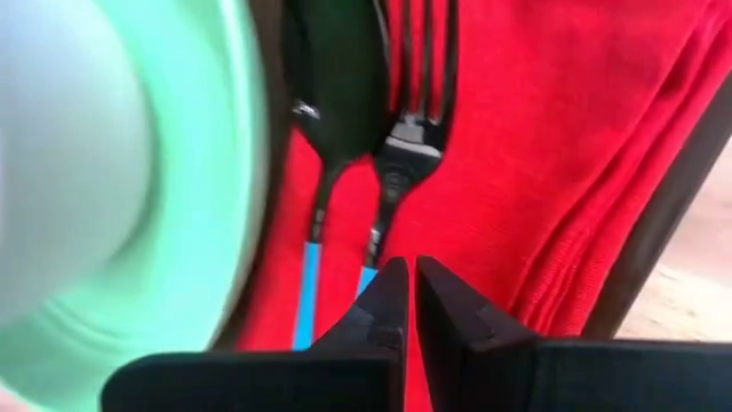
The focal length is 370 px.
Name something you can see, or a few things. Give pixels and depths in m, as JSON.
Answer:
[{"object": "dark spoon", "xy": [337, 103], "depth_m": 0.119}, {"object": "red napkin", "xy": [516, 136], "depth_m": 0.104}]

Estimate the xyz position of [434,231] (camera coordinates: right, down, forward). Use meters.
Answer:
(0.019, 0.007, 0.114)

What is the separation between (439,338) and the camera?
73 mm

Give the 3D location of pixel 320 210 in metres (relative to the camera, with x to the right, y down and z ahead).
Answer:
(-0.017, 0.001, 0.126)

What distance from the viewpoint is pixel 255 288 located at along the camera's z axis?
142 mm

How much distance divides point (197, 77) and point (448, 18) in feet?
0.32

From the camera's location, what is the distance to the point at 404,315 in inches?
2.75

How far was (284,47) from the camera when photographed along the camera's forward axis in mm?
121

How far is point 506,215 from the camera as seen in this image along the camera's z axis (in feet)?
0.35

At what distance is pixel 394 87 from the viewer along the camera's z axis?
4.46 inches

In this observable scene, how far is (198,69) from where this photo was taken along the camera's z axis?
14.4 cm

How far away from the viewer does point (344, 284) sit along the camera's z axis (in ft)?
0.41

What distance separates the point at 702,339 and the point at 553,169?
0.06 metres

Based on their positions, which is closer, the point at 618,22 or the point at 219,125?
the point at 618,22

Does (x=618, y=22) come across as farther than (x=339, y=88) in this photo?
No

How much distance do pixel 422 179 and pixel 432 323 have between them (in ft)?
0.16
